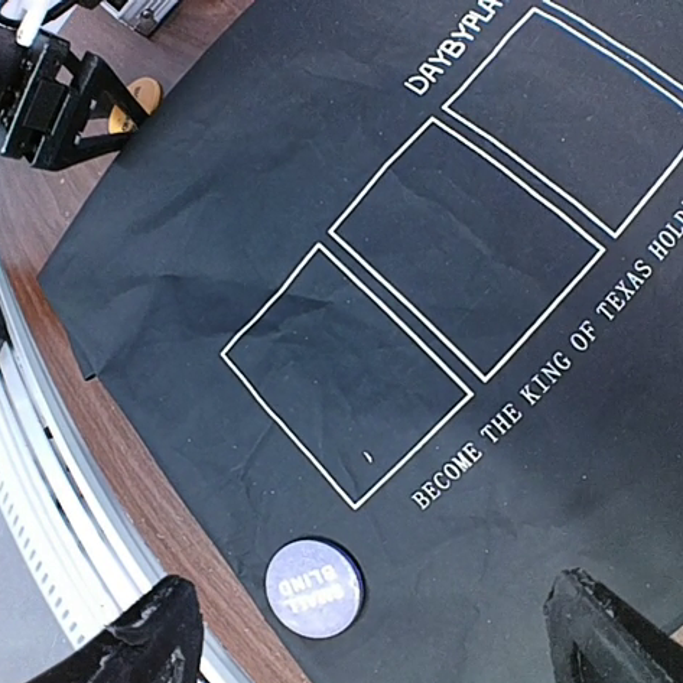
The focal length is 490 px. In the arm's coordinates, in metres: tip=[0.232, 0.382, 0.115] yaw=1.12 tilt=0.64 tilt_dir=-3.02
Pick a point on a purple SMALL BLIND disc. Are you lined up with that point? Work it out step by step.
Purple SMALL BLIND disc: pixel (312, 578)
Where the gripper would land if it went straight down: (467, 506)
Offset right in the image ≈ -0.068 m
Offset up in the image ≈ -0.038 m
Image right, in the arm's axes = (cos(yaw), sin(yaw)) = (cos(1.12), sin(1.12)) = (0.436, 0.900)
Image up, in the arm's axes = (-sin(yaw), cos(yaw)) = (-0.900, 0.436)
Move = offset right × image right + offset up × image up = -0.068 × (0.436, 0.900) + (-0.038) × (-0.900, 0.436) = (0.005, -0.078) m
New position = tip + move = (0.232, 0.382) + (0.005, -0.078) = (0.237, 0.304) m
Length of the move = √(0.005² + (-0.078)²) = 0.078 m
Lined up (within 0.02 m)? 0.078 ≥ 0.02, so no
